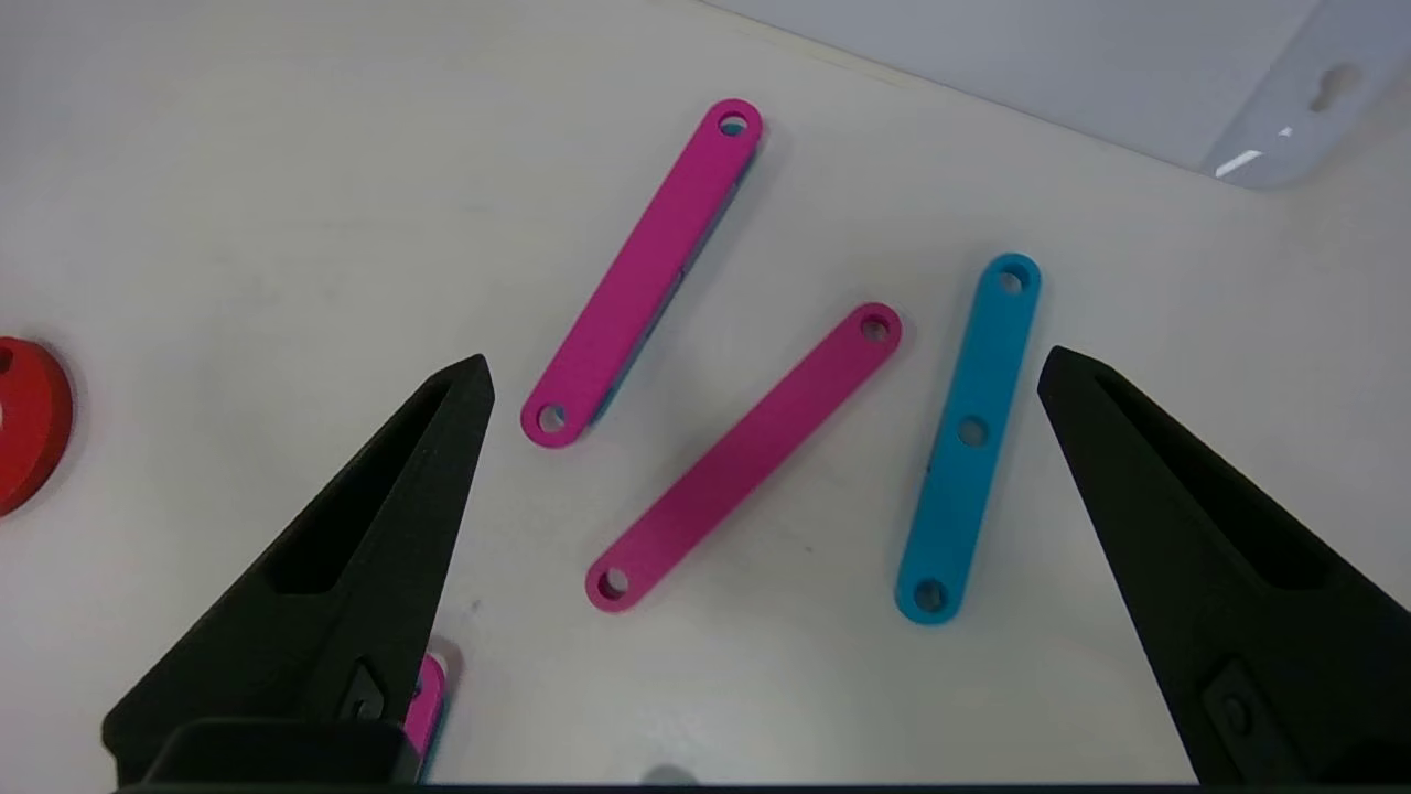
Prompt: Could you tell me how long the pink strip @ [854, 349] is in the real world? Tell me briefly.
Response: 129 mm end to end.

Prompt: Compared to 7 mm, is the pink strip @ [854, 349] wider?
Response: yes

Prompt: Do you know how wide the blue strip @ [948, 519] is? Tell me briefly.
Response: Approximately 19 mm.

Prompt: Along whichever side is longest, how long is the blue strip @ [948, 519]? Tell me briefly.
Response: Around 118 mm long.

